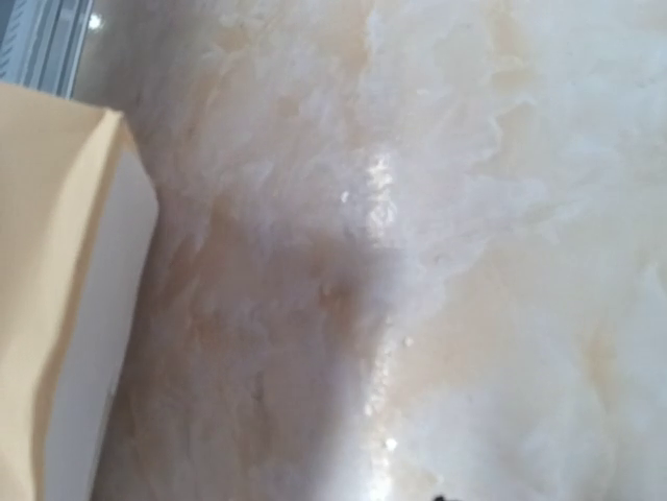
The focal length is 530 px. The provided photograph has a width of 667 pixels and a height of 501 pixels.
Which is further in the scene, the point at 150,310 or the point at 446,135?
the point at 150,310

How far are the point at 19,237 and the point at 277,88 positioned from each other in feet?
0.354

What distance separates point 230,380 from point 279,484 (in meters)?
0.038

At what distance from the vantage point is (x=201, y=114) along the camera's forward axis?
0.208 meters

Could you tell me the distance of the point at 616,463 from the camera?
10.7 centimetres

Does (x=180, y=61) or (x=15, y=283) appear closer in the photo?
(x=15, y=283)

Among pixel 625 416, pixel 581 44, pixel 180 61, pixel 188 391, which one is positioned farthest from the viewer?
pixel 180 61

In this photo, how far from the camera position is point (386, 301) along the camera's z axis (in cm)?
14.7

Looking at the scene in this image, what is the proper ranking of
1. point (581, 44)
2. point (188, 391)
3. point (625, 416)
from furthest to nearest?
1. point (188, 391)
2. point (581, 44)
3. point (625, 416)

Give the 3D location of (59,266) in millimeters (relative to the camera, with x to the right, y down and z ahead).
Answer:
(-61, 4, 113)

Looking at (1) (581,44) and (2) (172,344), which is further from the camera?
(2) (172,344)

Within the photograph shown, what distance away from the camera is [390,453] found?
0.451 feet

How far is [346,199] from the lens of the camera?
0.162 m

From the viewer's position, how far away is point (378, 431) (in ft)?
0.461

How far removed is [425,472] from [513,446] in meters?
0.024

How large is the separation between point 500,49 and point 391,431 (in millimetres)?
111

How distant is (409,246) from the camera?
0.482ft

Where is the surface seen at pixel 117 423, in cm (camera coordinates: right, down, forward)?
(-8.5, 6.9, 20.0)

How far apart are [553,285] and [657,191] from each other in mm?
34

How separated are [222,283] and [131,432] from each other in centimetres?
7.3

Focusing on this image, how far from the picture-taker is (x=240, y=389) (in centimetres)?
16.9

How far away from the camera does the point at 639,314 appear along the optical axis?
11.1 cm

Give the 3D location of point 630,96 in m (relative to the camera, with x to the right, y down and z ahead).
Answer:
(0.076, -0.039, 0.121)
